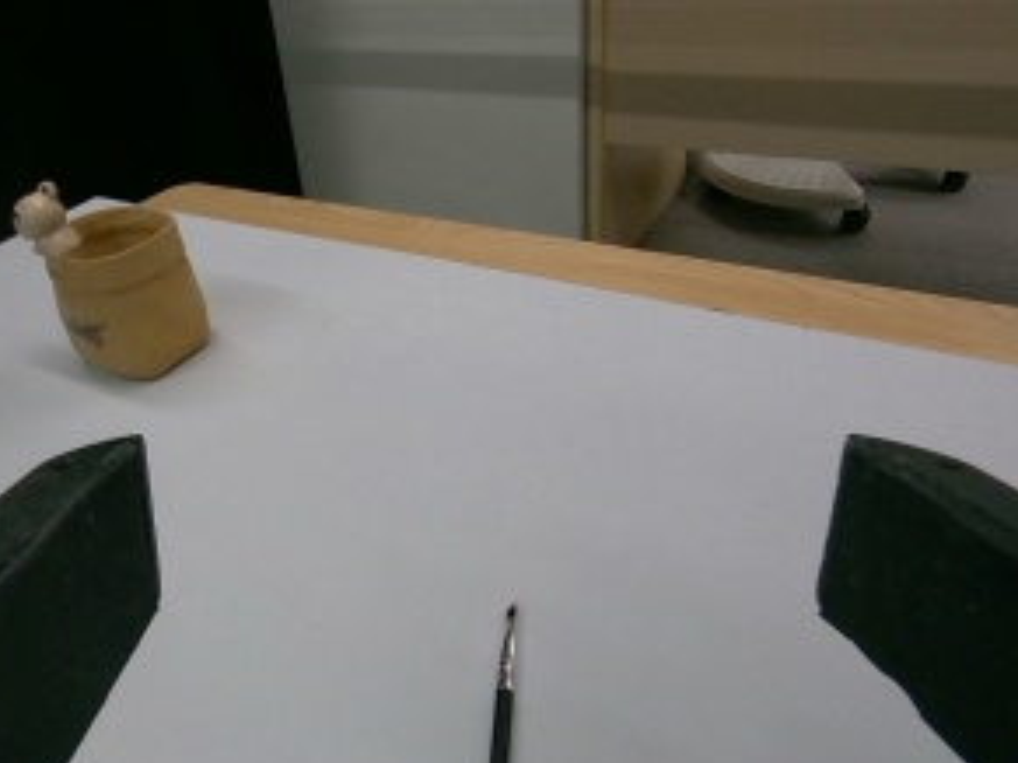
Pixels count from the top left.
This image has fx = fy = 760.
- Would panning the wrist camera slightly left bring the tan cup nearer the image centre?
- Yes
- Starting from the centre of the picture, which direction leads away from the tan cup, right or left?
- Right
